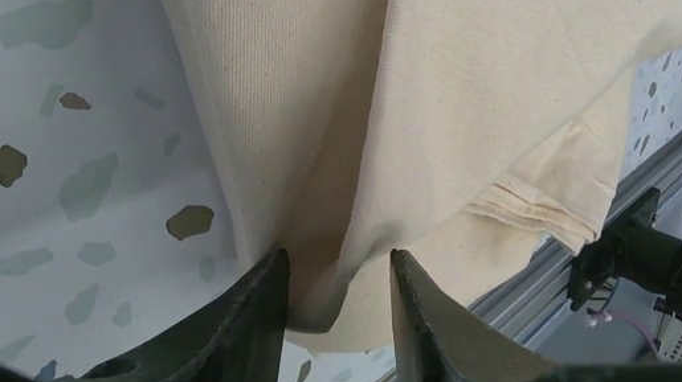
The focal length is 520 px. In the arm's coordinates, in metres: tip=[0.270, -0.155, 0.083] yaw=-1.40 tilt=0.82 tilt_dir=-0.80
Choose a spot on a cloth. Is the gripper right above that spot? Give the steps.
Cloth: pixel (393, 17)
Where the gripper would land: (340, 255)
Offset right in the picture ≈ 0.014 m
Offset up in the picture ≈ 0.066 m
Picture right, in the arm's axes = (cos(yaw), sin(yaw)) = (cos(-1.40), sin(-1.40)) = (0.170, -0.985)
Picture up, in the arm's axes = (-sin(yaw), cos(yaw)) = (0.985, 0.170)
Move = offset right · picture right + offset up · picture up = 0.014 · (0.170, -0.985) + 0.066 · (0.985, 0.170) = (0.067, -0.003) m
New position = tip + move = (0.270, -0.155) + (0.067, -0.003) = (0.337, -0.158) m
Distance to move = √(0.067² + (-0.003)²) = 0.067 m
Lined up (within 0.02 m)? 0.067 ≥ 0.02, so no
